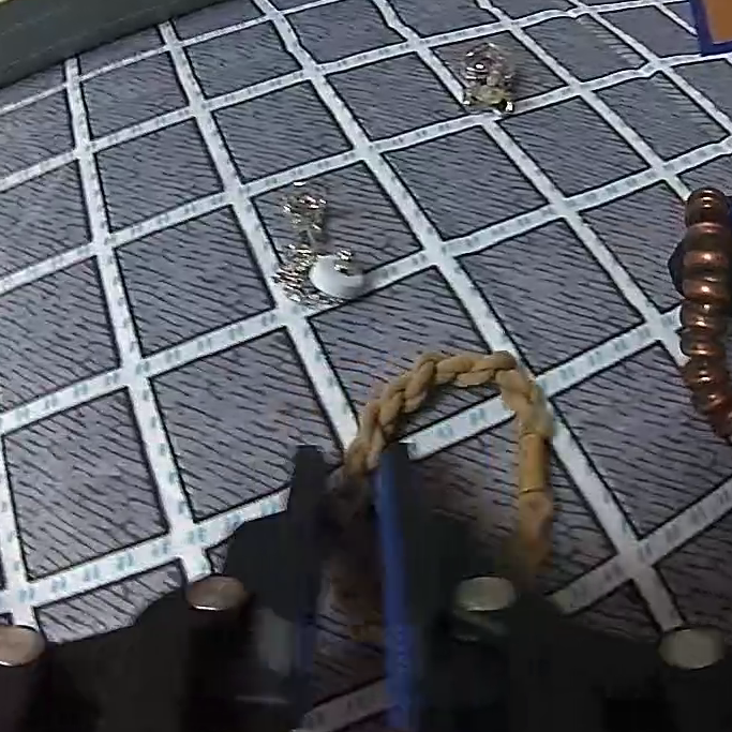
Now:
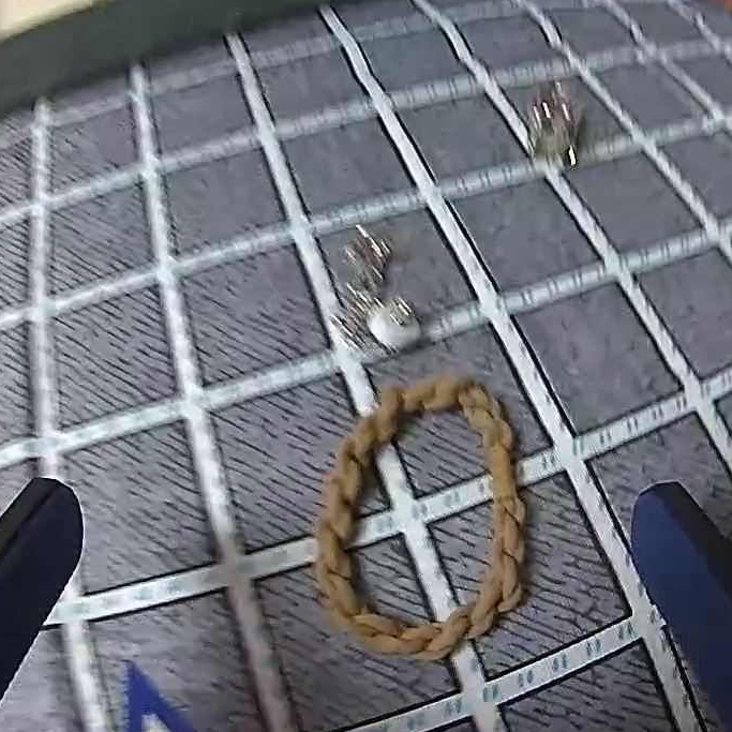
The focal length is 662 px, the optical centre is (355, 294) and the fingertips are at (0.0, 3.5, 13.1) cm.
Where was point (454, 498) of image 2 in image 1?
[413, 448]
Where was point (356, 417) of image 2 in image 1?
[303, 372]
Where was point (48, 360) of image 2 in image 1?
out of view
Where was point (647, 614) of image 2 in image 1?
[635, 552]
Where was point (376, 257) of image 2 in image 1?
[314, 213]
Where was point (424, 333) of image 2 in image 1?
[369, 283]
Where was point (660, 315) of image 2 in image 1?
[613, 251]
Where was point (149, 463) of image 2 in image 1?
[91, 437]
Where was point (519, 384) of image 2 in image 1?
[472, 325]
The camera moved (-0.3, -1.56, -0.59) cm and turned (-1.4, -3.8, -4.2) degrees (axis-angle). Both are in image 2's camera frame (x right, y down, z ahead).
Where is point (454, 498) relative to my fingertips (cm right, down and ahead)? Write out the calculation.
Same point in image 1: (413, 448)
Lens distortion: too large to triangulate
Depth ≈ 13.9 cm
Right of the camera ≈ 2.2 cm
Down from the camera ≈ 4.5 cm
Offset = (right, down, depth) - fingertips = (2.2, 4.5, 13.9) - (0.0, 3.5, 13.1) = (2.2, 1.0, 0.8) cm
If I closed now, would that point be between the fingertips? maybe
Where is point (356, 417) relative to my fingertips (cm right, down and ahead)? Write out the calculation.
Same point in image 1: (303, 372)
Lens distortion: small
Corrected for the turn = (303, 372) rotated by (1.4, 3.8, 4.2) degrees = (342, 353)
Disparity in y = 353 - 417 = -64 px
Pixels from centre = 353 - 294 = 59 px
Depth = (focal length * move down - pixels from centre * move ahead) / disparity = (662 * (-1.56) - 59 * (-0.59)) / (-64) = (-1032.72 - (-34.81)) / (-64) = -997.91 / (-64) = 15.6 cm
Right of the camera = (x - centre x) * depth / focal length = (356 - 355) * 15.6 / 662 = 0.0 cm
Down from the camera = (y - centre y) * depth / focal length = (417 - 294) * 15.6 / 662 = 2.9 cm
Offset = (right, down, depth) - fingertips = (0.0, 2.9, 15.6) - (0.0, 3.5, 13.1) = (0.0, -0.6, 2.5) cm
If I closed now, would that point be between the fingertips? no
